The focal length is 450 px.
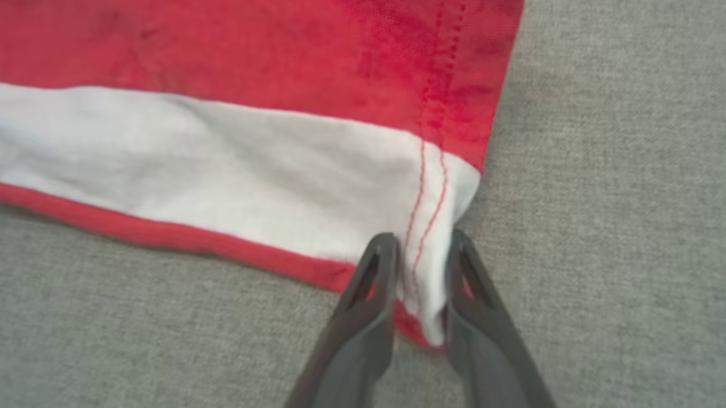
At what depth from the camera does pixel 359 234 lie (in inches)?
4.23

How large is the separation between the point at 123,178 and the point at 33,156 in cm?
2.7

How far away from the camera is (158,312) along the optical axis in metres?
0.124

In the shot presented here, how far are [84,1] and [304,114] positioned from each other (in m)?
0.078

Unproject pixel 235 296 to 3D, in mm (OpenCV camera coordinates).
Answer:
(-33, 24, 120)

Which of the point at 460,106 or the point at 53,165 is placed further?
the point at 53,165

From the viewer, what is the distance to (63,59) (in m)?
0.132

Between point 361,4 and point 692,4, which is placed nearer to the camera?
point 361,4

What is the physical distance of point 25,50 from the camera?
137 mm

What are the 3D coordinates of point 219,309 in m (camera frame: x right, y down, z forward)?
(-0.037, 0.028, 0.120)

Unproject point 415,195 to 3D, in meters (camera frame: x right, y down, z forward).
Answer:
(0.011, -0.002, 0.096)

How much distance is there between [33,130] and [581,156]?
0.483 ft

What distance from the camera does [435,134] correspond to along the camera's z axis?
0.335ft

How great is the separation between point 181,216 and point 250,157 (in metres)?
0.026

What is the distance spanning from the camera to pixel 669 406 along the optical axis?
86 mm

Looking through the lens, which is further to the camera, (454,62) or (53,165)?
(53,165)

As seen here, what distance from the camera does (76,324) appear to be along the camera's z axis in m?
0.129

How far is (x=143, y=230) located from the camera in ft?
0.415

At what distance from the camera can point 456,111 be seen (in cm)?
10.6

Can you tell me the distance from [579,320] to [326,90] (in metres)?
0.079

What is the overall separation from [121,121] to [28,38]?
4.6 cm
